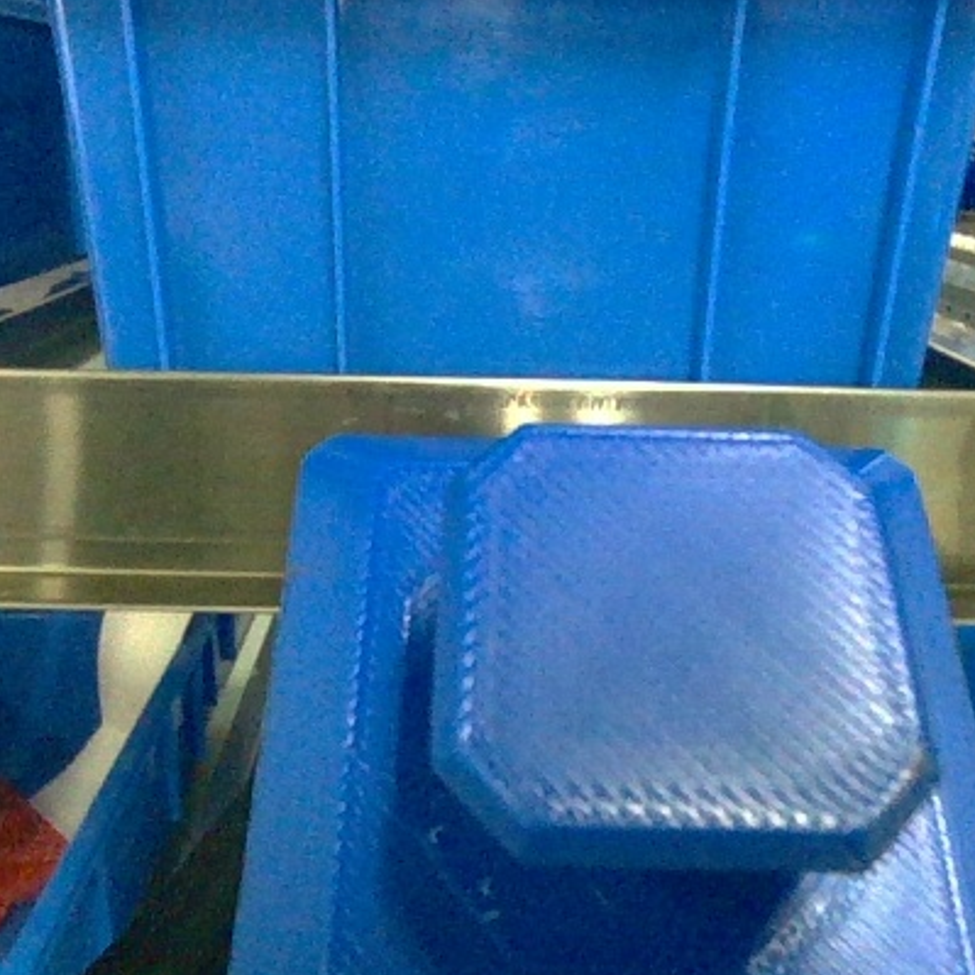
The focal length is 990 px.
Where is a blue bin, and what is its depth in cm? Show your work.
Pixel: (475, 150)
Endpoints: (74, 140), (964, 160)
Span in the image = sqrt((964 - 74)**2 + (160 - 140)**2) = 890 px
True span ~ 31.1 cm
Distance = focal length * true span / span in the image = 990 * 31.1 / 890 = 34.6 cm
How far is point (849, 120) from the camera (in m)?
0.34
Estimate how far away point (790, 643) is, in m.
0.06
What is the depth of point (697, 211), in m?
0.35
